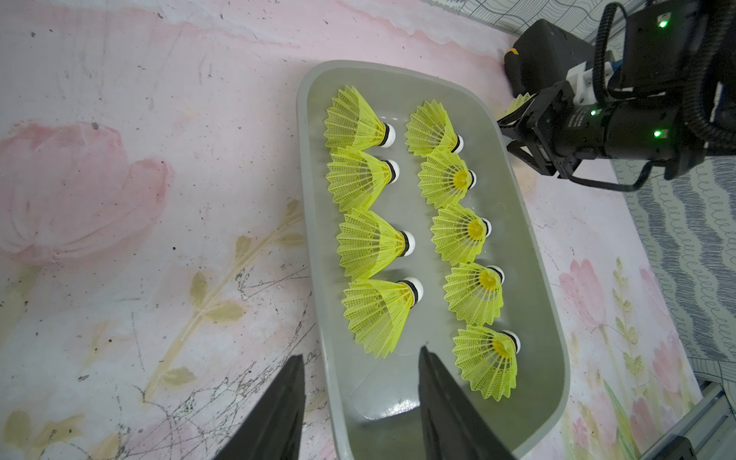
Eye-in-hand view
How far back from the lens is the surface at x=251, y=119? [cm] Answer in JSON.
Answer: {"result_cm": 26.4}
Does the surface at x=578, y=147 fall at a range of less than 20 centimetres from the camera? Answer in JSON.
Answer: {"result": false}
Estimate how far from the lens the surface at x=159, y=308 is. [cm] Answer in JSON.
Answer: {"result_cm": 19.6}
